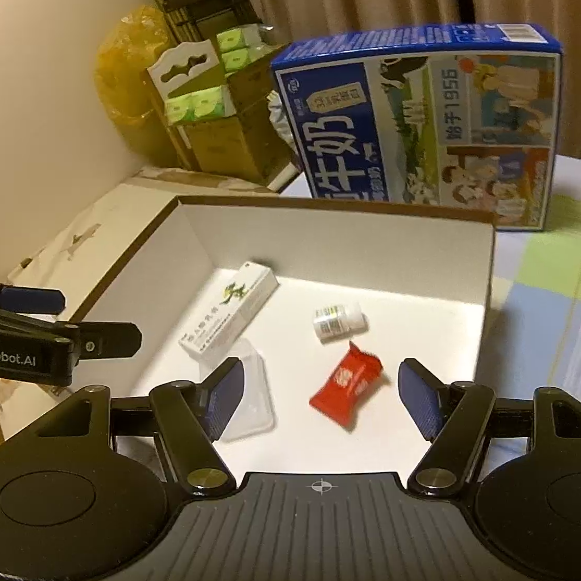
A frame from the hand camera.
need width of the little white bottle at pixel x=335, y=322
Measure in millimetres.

32 millimetres

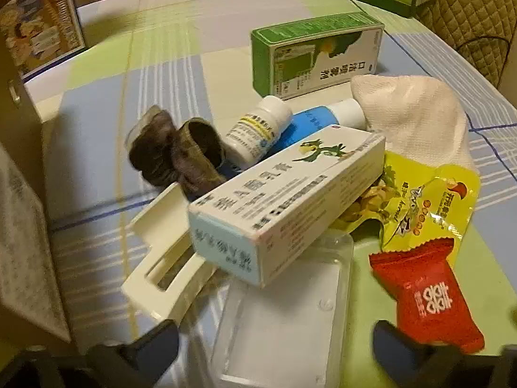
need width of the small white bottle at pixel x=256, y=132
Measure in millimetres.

25 millimetres

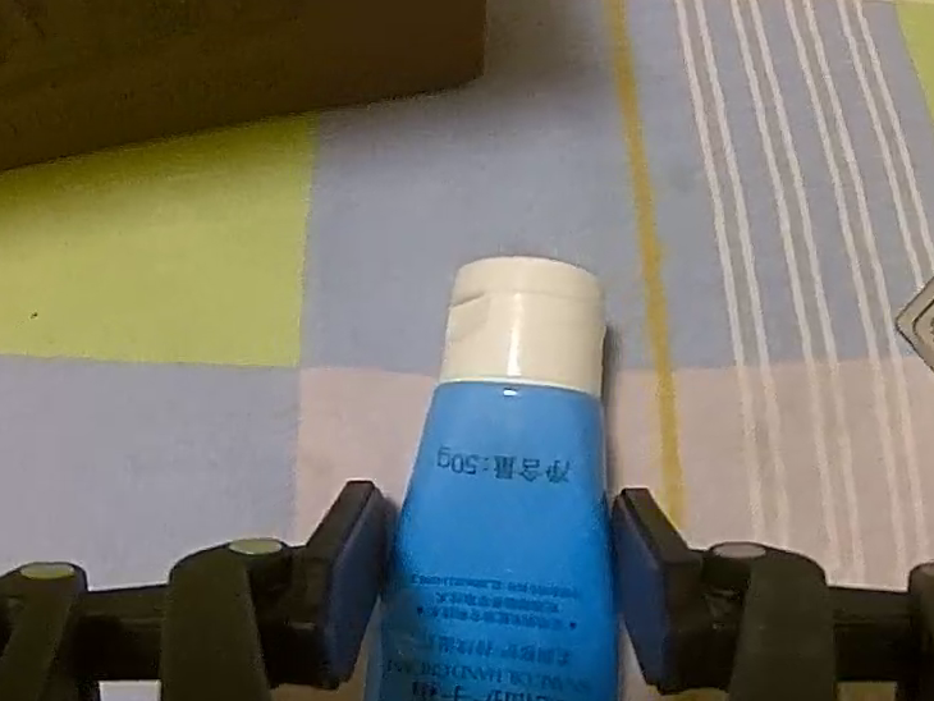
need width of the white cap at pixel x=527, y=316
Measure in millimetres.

27 millimetres

